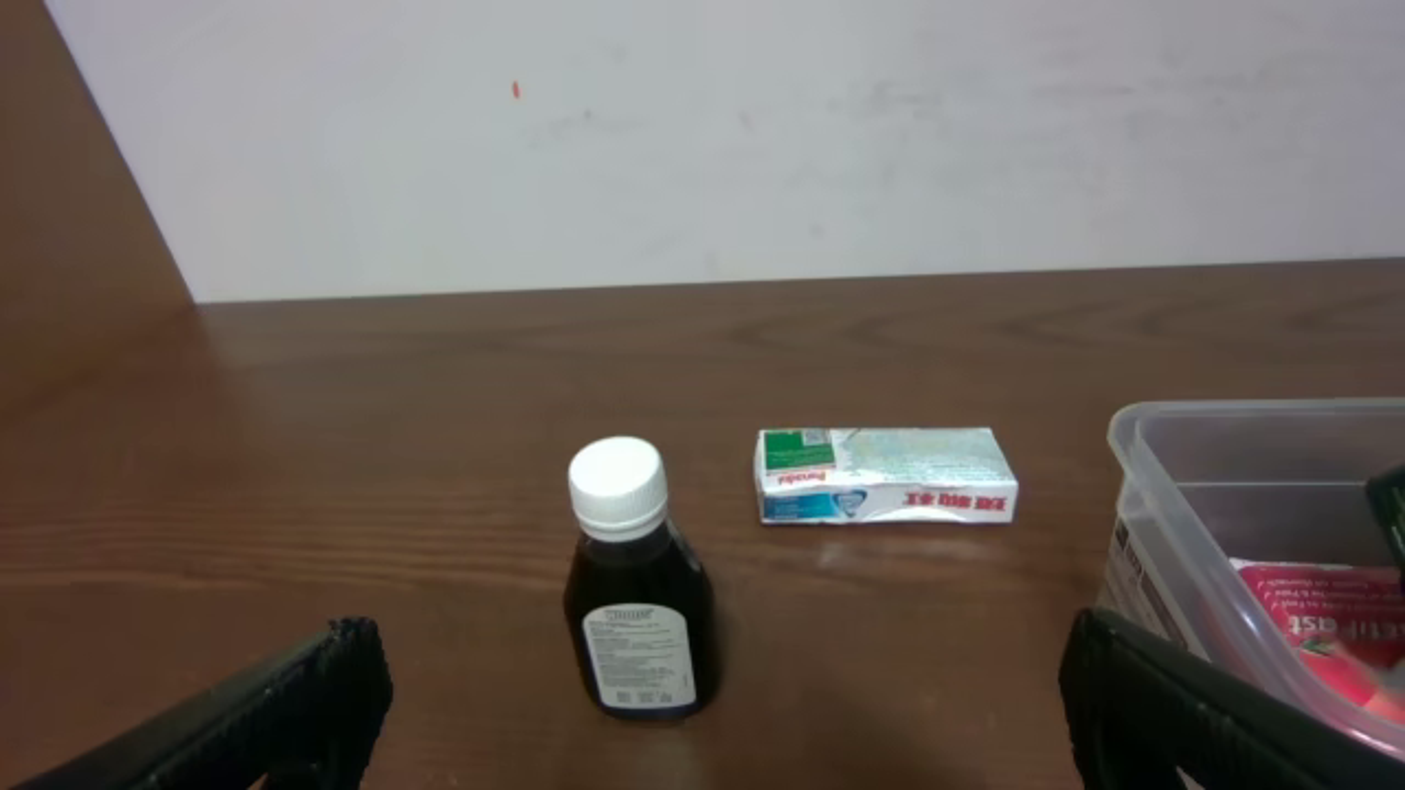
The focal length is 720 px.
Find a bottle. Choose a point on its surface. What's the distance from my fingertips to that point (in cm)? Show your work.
Where the fingertips would meet: pixel (701, 648), depth ≈ 9.5 cm
Bottle: pixel (637, 589), depth ≈ 23.1 cm
Forward = object depth − fingertip depth = 23.1 − 9.5 = 13.6 cm
Right of the fingertips ≈ -2.2 cm
Down from the fingertips ≈ 2.9 cm
Total distance = √(forward² + right² + down²) = √(13.6² + (-2.2)² + 2.9²) = 14.1 cm
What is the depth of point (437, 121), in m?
0.551
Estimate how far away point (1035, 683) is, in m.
0.270
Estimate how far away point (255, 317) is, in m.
0.624
